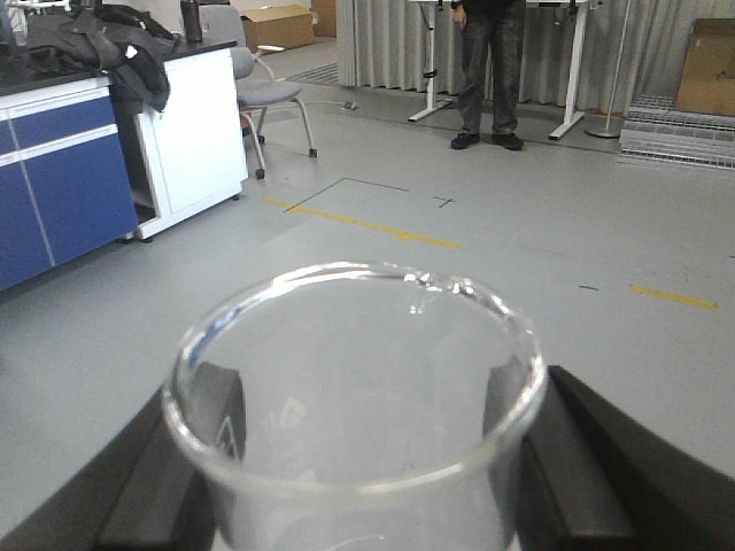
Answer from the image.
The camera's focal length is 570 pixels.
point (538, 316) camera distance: 6.4 feet
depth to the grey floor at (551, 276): 7.2 feet
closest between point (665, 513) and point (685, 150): point (665, 513)
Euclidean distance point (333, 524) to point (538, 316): 6.4 feet
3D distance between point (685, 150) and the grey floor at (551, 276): 5.5 feet
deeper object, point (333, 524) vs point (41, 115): point (41, 115)
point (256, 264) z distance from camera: 7.7 feet
